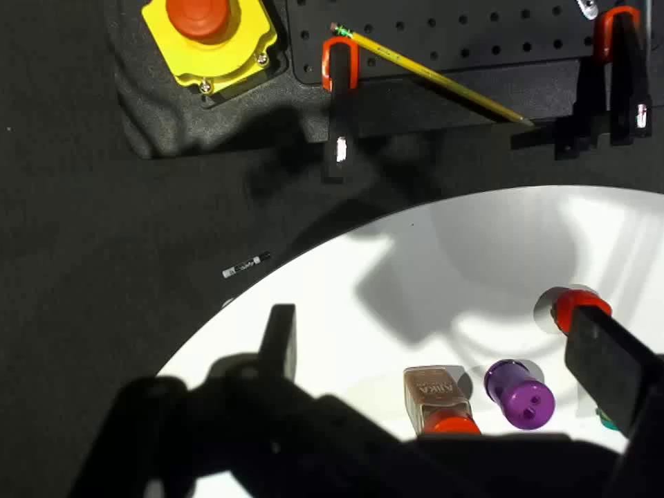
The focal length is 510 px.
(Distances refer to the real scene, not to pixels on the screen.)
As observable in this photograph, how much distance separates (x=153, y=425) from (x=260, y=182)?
122.9cm

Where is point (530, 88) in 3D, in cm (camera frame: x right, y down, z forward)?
(17.3, -14.0, 44.1)

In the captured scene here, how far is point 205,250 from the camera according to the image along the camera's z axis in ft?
4.349

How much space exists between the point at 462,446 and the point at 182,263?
4.283 ft

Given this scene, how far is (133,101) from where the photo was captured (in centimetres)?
44.3

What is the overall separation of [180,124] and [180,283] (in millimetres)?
953

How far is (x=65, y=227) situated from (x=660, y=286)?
4.286 ft

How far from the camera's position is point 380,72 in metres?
0.436

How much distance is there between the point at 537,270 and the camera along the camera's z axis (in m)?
0.473

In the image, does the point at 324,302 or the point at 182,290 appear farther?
the point at 182,290

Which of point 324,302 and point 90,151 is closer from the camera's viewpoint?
point 324,302

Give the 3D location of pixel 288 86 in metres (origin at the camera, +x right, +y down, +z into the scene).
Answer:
(-0.038, -0.142, 0.445)

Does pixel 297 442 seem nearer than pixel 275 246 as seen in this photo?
Yes

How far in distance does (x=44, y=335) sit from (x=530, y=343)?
1.303 meters

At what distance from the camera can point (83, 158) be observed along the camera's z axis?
1288mm

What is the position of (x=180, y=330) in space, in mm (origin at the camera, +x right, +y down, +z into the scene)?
(-403, 219, 1358)

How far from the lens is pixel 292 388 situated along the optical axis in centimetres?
10.8

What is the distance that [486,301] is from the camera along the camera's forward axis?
47.6 cm

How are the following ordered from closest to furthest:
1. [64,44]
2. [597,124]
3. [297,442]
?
[297,442], [597,124], [64,44]

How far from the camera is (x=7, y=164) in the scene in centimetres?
128.7

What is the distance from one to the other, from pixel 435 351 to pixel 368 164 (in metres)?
0.862

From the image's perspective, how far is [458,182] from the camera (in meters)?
1.247

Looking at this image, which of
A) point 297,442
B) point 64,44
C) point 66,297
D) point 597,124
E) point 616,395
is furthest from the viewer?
point 66,297
